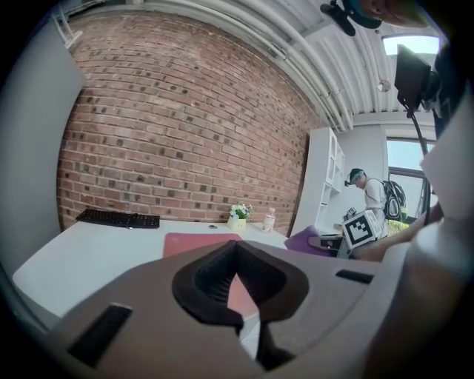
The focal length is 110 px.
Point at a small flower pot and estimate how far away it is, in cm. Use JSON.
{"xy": [235, 225], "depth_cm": 70.9}
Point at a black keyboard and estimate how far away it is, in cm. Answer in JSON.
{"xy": [137, 219], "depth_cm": 45.1}
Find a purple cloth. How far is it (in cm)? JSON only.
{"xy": [297, 243], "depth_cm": 32.4}
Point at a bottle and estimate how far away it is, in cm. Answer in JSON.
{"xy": [269, 223], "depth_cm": 73.3}
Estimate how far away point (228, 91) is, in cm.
68.7
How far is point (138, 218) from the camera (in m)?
0.462
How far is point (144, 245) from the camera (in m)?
0.337
